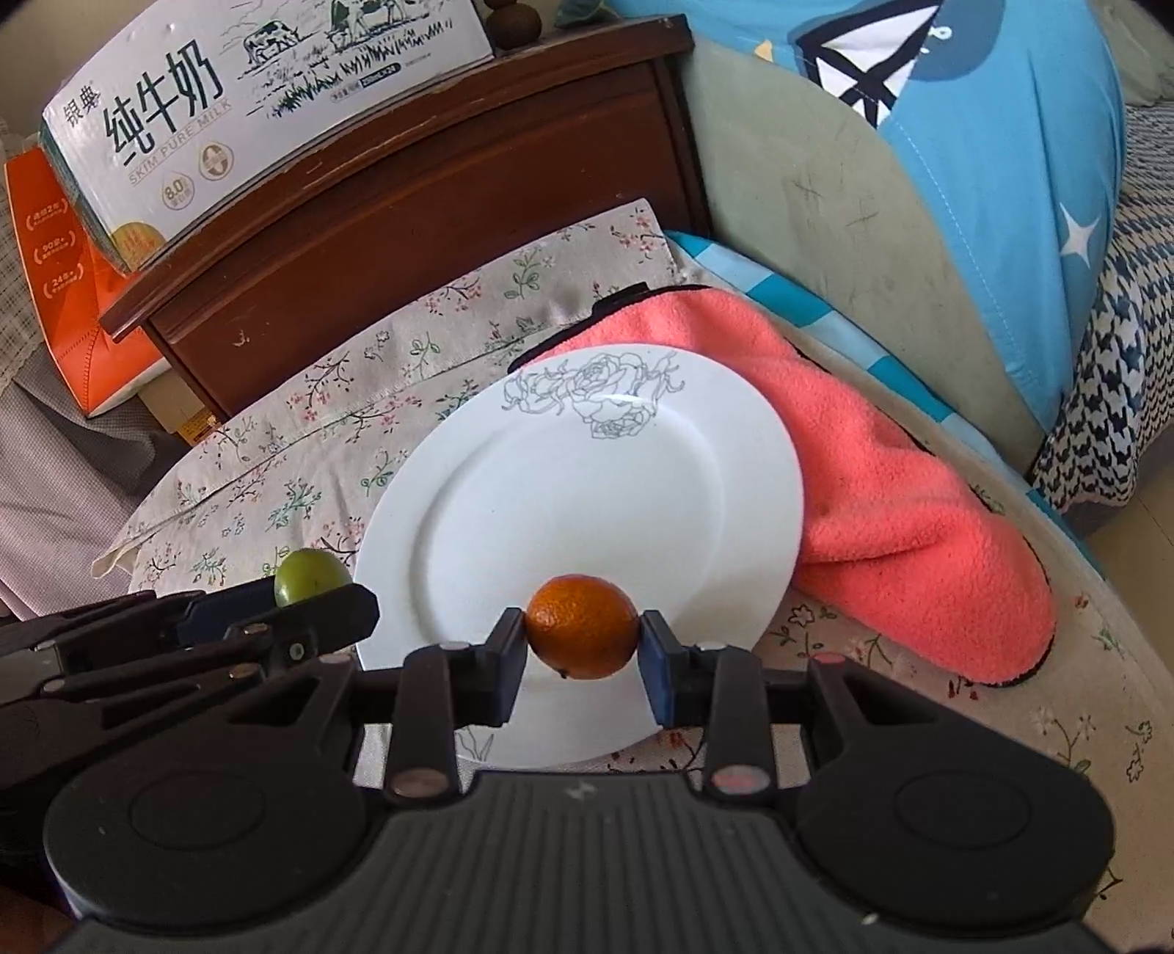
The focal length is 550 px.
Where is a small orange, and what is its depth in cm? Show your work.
Pixel: (580, 621)
Edges: (582, 574), (582, 679)
Size in pixels = 679 − 574 = 105 px
Physical size ≈ 2.7 cm
Distance = focal length × physical size / size in pixels = 550 × 2.7 / 105 = 14.1 cm
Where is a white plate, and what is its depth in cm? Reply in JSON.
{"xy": [642, 468], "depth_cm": 23.2}
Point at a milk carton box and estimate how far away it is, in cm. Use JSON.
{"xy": [254, 84], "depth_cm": 26.2}
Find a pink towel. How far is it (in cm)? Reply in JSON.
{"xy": [899, 548], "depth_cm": 15.4}
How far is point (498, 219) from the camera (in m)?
0.360
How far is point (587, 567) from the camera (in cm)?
21.5
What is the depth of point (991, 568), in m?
0.131
